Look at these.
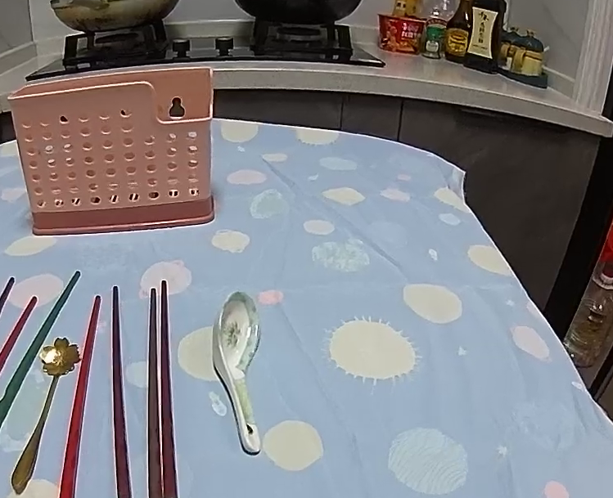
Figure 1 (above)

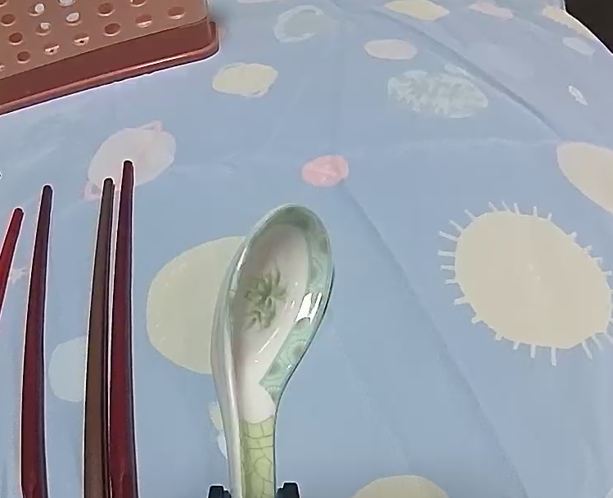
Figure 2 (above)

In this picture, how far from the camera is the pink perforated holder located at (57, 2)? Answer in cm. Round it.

about 24 centimeters

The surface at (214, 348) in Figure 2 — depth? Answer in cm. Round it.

about 14 centimeters

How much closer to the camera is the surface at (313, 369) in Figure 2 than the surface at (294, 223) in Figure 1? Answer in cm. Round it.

35 centimeters

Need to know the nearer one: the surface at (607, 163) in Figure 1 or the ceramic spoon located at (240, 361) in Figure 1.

the ceramic spoon located at (240, 361) in Figure 1

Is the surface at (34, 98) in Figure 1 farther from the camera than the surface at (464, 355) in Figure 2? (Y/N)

Y

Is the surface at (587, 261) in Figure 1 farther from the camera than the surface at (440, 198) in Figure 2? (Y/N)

Y

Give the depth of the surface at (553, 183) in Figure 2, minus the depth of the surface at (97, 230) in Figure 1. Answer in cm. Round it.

-26 centimeters

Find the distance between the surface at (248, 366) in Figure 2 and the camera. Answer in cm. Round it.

about 14 centimeters

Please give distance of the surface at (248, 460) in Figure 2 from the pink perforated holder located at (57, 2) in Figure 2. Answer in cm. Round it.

about 26 centimeters

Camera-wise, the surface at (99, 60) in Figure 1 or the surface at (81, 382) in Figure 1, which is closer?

the surface at (81, 382) in Figure 1

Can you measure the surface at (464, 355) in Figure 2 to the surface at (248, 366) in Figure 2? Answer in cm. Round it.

about 6 centimeters

